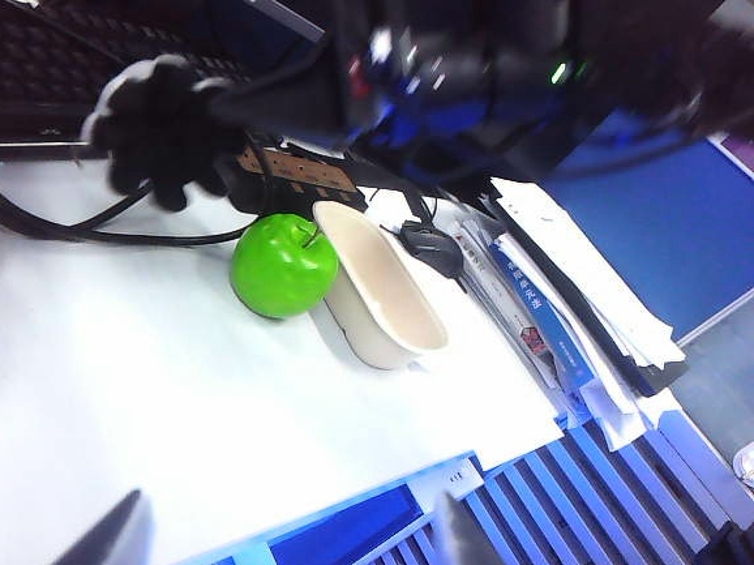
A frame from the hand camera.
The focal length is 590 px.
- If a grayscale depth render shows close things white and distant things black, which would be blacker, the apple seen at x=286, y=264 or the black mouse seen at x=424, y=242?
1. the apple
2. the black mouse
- 2
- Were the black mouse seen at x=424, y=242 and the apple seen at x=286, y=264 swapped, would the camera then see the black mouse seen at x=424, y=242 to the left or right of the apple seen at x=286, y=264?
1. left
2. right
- 1
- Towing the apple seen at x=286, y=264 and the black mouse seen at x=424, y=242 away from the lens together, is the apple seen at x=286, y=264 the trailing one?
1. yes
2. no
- 1
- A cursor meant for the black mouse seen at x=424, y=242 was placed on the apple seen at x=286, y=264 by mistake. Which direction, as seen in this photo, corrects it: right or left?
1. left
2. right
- 2
